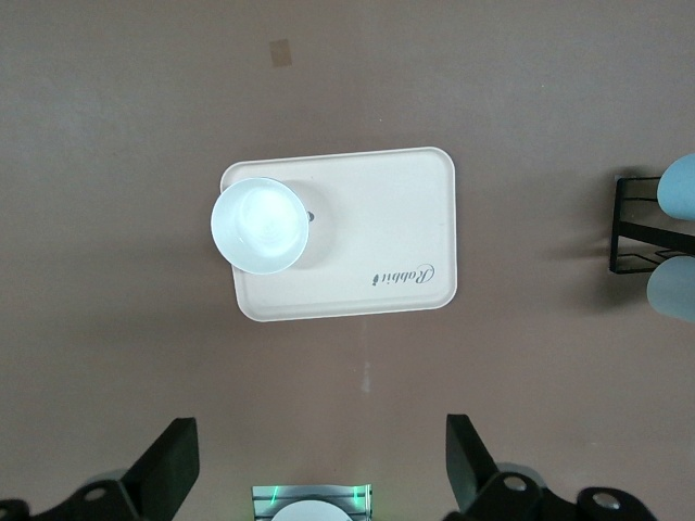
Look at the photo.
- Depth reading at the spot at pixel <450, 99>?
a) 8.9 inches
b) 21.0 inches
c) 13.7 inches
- b
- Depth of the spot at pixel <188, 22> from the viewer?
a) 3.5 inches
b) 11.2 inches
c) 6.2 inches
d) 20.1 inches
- d
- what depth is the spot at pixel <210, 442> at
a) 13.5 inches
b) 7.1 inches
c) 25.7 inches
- c
